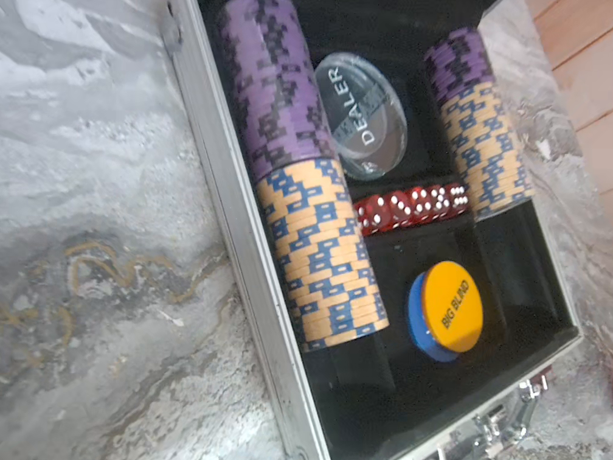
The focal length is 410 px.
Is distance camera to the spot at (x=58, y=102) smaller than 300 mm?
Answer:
Yes
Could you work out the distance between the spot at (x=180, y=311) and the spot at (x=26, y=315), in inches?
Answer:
Roughly 2.0 in
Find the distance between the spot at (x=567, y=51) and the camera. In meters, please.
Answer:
Roughly 0.453 m
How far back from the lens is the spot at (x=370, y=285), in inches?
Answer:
Roughly 6.3 in
